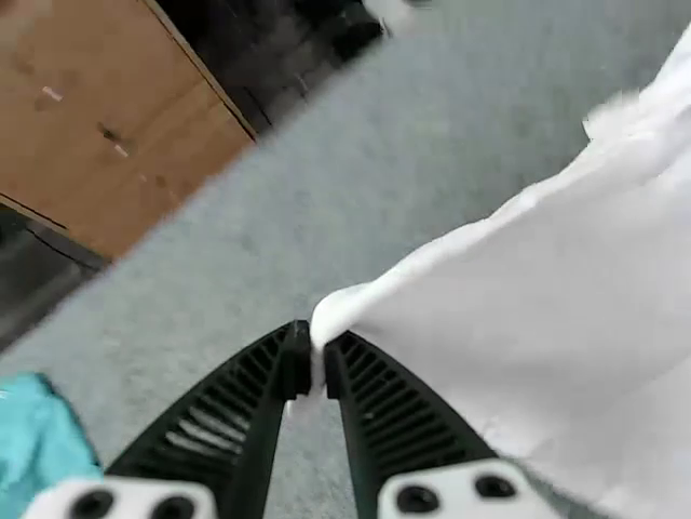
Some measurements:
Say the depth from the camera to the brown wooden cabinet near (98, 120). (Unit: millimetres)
Looks like 973 mm.

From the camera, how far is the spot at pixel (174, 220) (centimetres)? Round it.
It's about 48 cm away.

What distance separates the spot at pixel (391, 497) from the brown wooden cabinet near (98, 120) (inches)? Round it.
That's roughly 42 in.

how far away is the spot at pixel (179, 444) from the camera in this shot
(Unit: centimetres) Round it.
About 9 cm.

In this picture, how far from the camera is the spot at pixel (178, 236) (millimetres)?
472 mm or so.

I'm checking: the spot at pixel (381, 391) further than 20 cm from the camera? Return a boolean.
False

